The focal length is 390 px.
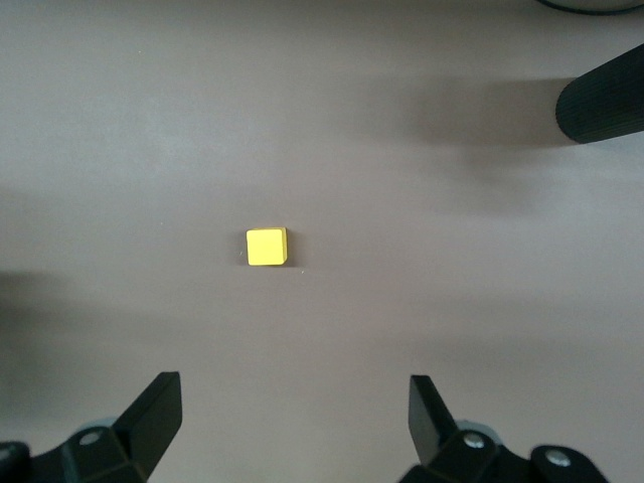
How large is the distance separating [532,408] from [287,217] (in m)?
0.491

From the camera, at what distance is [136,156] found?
586 millimetres

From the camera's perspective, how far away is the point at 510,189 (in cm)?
57.7

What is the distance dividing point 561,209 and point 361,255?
0.307 meters

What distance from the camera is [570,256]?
58.5 centimetres

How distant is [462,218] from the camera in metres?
0.584

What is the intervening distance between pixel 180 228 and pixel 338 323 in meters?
0.284

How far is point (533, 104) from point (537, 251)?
21.7 centimetres

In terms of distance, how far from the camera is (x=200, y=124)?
1.898 feet

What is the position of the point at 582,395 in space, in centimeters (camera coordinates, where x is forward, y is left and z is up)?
(60.9, -40.7, -24.2)

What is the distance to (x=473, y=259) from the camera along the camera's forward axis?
0.590 m

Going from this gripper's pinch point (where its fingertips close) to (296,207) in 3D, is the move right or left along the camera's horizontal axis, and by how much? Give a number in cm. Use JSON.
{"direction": "left", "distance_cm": 3.2}

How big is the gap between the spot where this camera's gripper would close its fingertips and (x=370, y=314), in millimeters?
450

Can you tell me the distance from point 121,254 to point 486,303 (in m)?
0.571

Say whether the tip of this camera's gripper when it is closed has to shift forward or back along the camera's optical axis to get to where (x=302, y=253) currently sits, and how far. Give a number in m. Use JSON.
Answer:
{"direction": "forward", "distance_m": 0.432}

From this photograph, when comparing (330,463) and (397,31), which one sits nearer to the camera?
(397,31)

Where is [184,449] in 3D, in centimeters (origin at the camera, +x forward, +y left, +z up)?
(63.8, 23.1, -34.1)

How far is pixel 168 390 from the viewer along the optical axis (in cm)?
13.8

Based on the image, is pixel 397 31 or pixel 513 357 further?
pixel 513 357

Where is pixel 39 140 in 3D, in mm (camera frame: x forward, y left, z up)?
(587, 434, 157)

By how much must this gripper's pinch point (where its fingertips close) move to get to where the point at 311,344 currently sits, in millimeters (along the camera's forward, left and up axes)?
(448, 10, -100)

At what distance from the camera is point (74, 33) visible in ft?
1.867

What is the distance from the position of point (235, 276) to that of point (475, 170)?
395 mm

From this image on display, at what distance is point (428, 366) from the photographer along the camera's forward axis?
610mm
